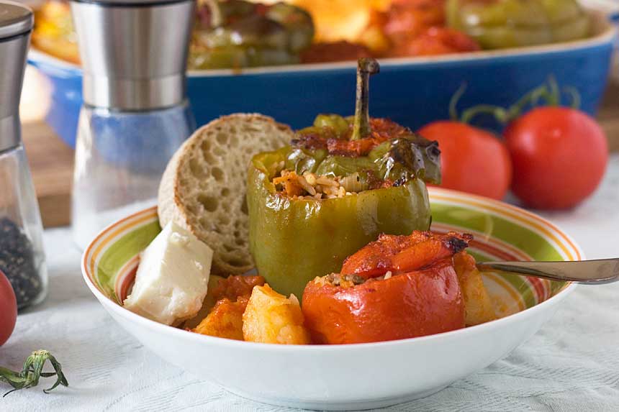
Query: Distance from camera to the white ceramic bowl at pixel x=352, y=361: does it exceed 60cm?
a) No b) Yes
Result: a)
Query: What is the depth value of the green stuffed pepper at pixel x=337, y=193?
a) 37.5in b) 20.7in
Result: b)
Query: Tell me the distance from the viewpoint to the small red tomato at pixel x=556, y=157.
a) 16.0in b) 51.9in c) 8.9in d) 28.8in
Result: d)
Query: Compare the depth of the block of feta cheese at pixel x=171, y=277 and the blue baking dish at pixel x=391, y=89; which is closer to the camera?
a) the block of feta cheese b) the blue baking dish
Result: a)
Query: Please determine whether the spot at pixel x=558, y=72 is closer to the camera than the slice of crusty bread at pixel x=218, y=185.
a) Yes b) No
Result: b)
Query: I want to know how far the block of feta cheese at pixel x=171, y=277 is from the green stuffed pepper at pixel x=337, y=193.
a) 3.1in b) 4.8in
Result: a)
